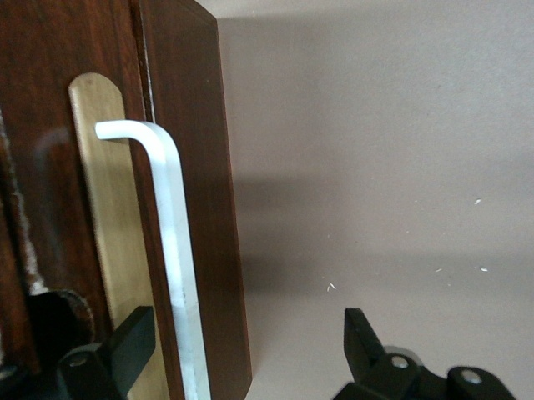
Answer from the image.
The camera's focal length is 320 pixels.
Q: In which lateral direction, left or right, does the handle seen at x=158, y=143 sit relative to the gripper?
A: In this image, the handle seen at x=158, y=143 sits on the gripper's left.
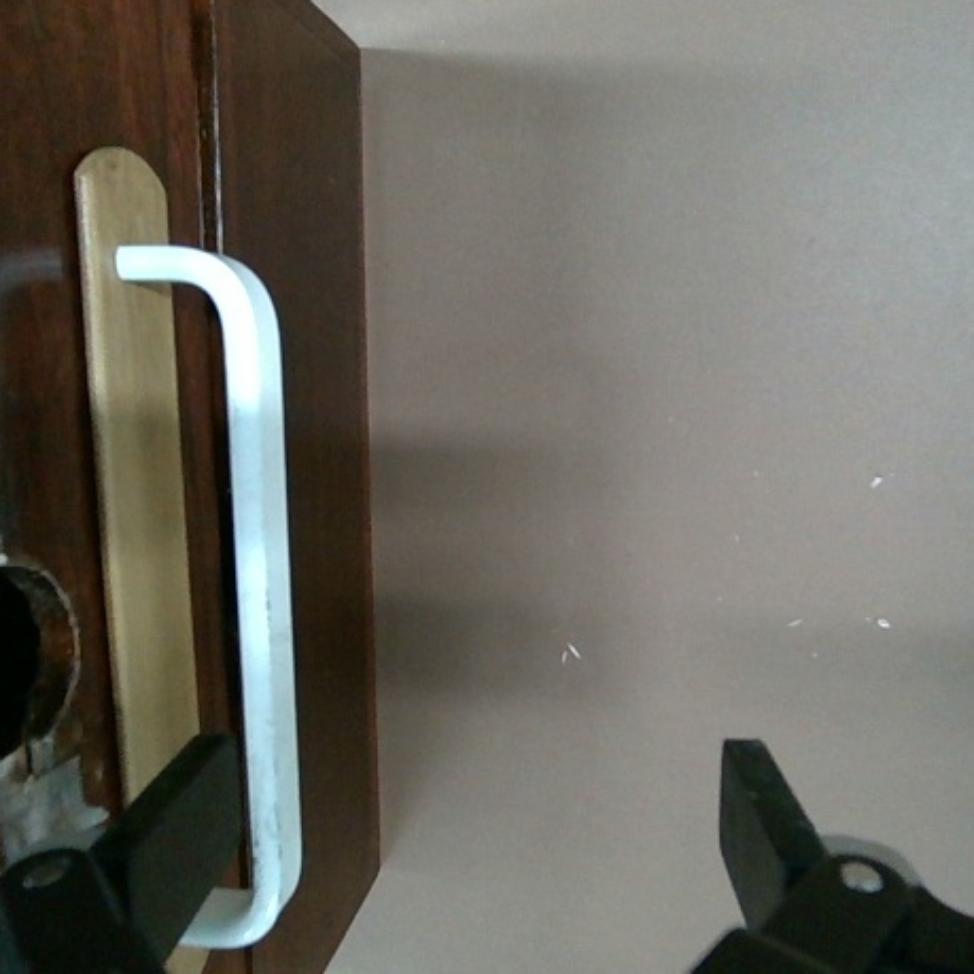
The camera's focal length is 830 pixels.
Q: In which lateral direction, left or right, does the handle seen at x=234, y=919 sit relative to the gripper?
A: In this image, the handle seen at x=234, y=919 sits on the gripper's left.
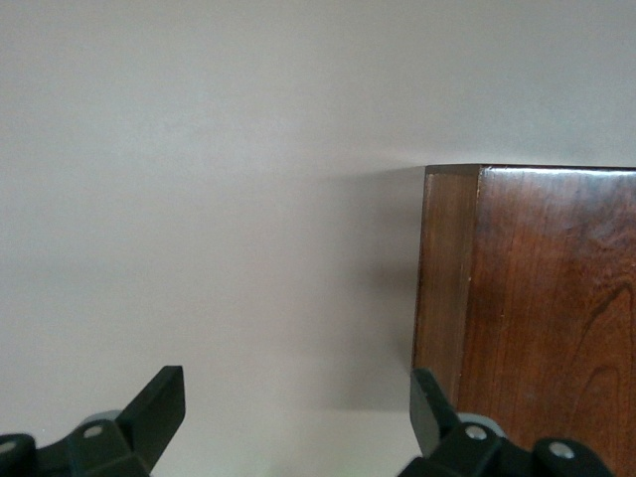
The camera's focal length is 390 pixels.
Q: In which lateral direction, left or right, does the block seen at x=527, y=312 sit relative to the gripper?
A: In this image, the block seen at x=527, y=312 sits on the gripper's right.
